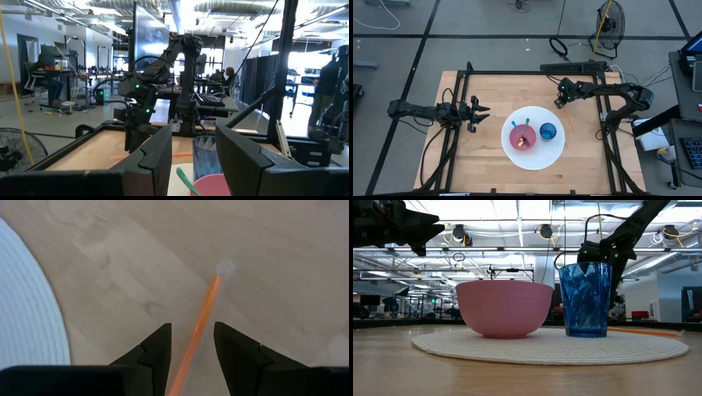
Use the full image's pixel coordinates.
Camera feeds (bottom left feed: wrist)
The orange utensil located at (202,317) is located 2.5 cm from the end effector's fingertips.
